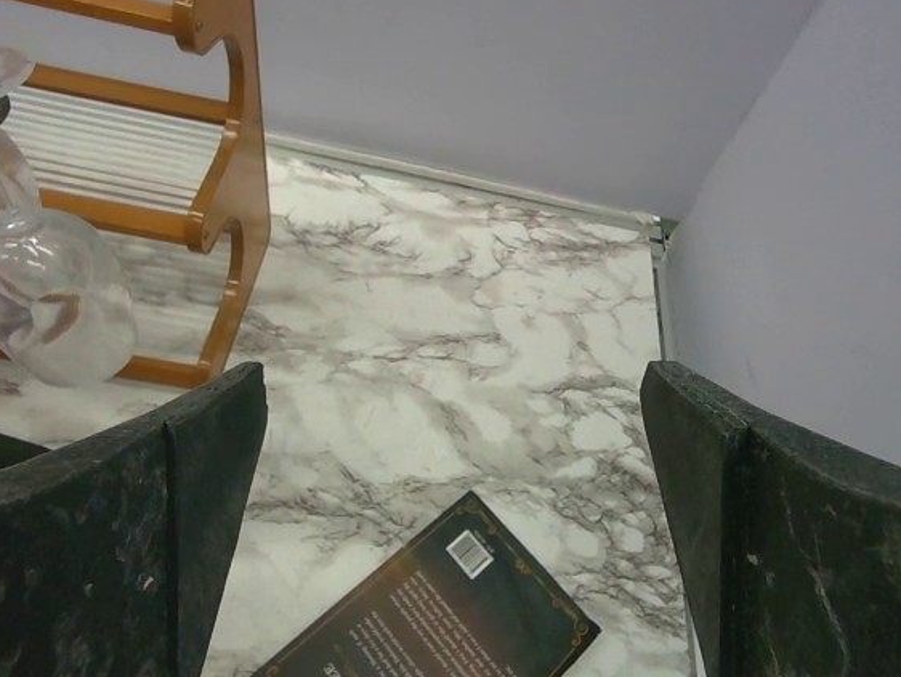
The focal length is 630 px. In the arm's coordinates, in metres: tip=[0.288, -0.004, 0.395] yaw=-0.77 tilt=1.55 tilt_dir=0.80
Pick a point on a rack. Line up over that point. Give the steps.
Rack: pixel (212, 12)
Where the gripper would land: (367, 646)
Error right in the image ≈ -0.134 m
Error up in the image ≈ 0.281 m
Image right, in the arm's axes = (cos(yaw), sin(yaw)) = (cos(-0.77), sin(-0.77)) = (0.718, -0.696)
Image up, in the arm's axes = (-sin(yaw), cos(yaw)) = (0.696, 0.718)
Move = error right · image right + error up · image up = -0.134 · (0.718, -0.696) + 0.281 · (0.696, 0.718) = (0.099, 0.295) m
Goal = tip + move = (0.288, -0.004) + (0.099, 0.295) = (0.387, 0.291) m
Length of the move = √(0.099² + 0.295²) = 0.311 m
Lined up to begin with (within 0.02 m)? 0.311 ≥ 0.02, so no
